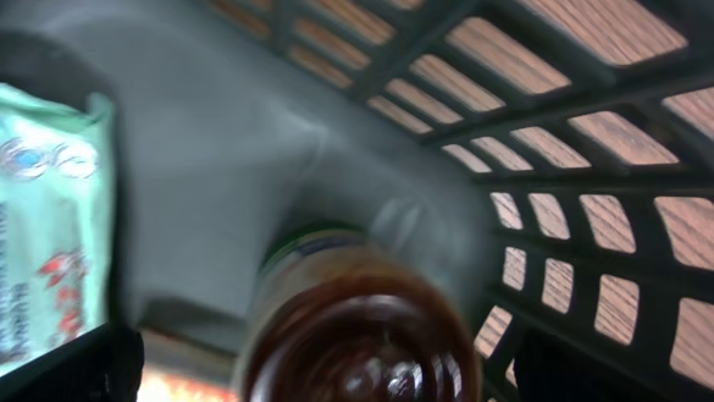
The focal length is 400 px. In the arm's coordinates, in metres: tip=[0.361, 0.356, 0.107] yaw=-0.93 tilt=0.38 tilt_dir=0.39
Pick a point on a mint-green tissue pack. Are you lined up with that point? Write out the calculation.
Mint-green tissue pack: at (23, 172)
Where the gripper would land: (321, 344)
Gap right in the picture ≈ -0.099 m
Gap up in the picture ≈ 0.039 m
Picture right, in the arm's axes = (cos(yaw), sin(yaw)) = (cos(-0.93), sin(-0.93)) = (0.598, -0.802)
Picture up, in the arm's axes = (-sin(yaw), cos(yaw)) = (0.802, 0.598)
Move = gap right · picture right + gap up · picture up = -0.099 · (0.598, -0.802) + 0.039 · (0.802, 0.598) = (-0.028, 0.103) m
Target = tip + move = (0.361, 0.356) + (-0.028, 0.103) = (0.333, 0.459) m
Distance to move = √((-0.028)² + 0.103²) = 0.107 m
Lined up (within 0.02 m)? 0.107 ≥ 0.02, so no
